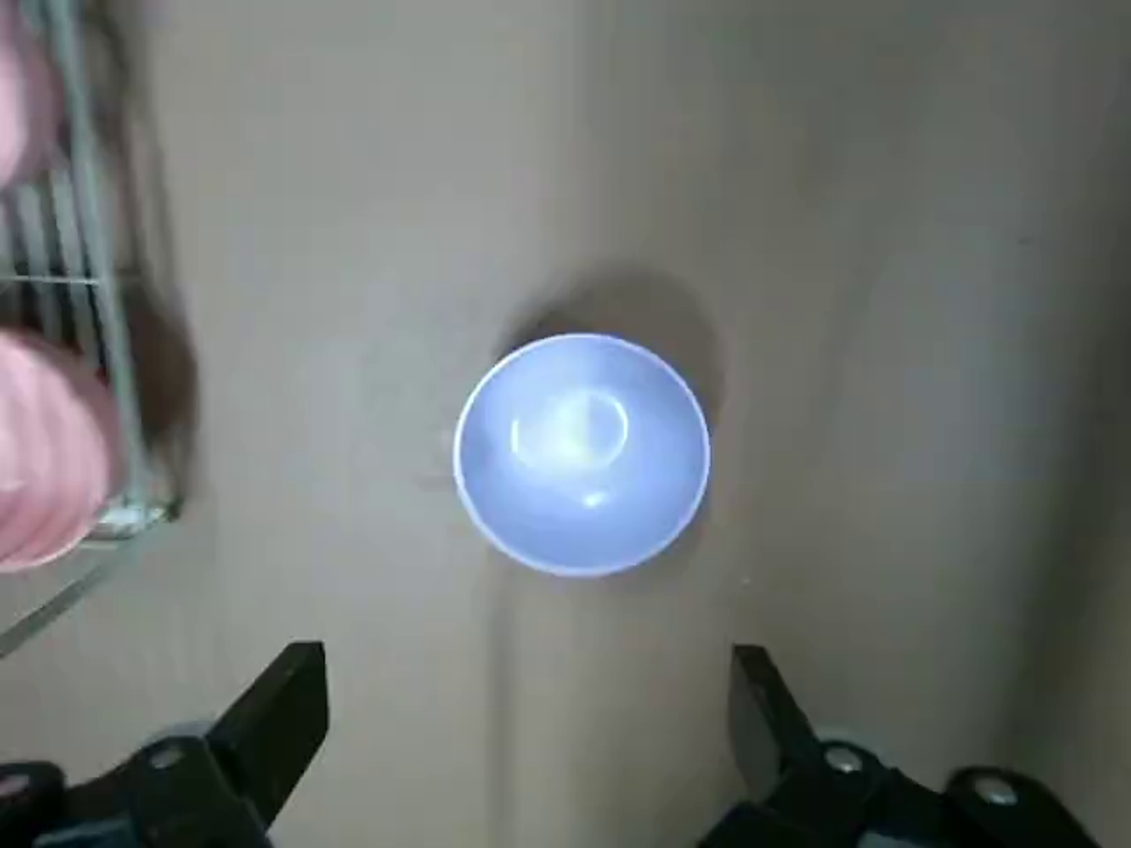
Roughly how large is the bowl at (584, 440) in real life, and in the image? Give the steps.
True size ≈ 13.4 cm
Edges: (453, 455), (709, 455)
Apparent size = 709 - 453 = 256 px
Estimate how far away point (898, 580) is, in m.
0.435
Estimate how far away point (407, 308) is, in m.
0.388
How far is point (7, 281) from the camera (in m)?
0.376
